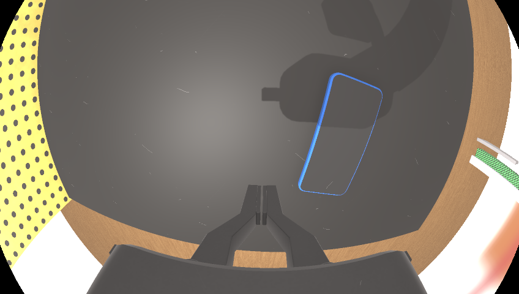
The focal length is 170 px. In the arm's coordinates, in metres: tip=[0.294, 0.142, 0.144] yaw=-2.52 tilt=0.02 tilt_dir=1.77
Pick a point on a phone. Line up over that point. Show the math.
Phone: pixel (340, 135)
Spot straight below the gripper: (263, 134)
Offset right in the image: about 0.085 m
Offset up in the image: about 0.005 m
Image right, in the arm's axes = (cos(yaw), sin(yaw)) = (cos(-2.52), sin(-2.52)) = (-0.813, -0.582)
Image up, in the arm's axes = (-sin(yaw), cos(yaw)) = (0.582, -0.813)
Move = offset right * image right + offset up * image up = 0.085 * (-0.813, -0.582) + 0.005 * (0.582, -0.813) = (-0.066, -0.054) m
Target = tip + move = (0.294, 0.142) + (-0.066, -0.054) = (0.228, 0.088) m
Distance to move = sqrt((-0.066)^2 + (-0.054)^2) = 0.085 m
Lined up before the move (within 0.02 m)? 0.085 >= 0.02, so no
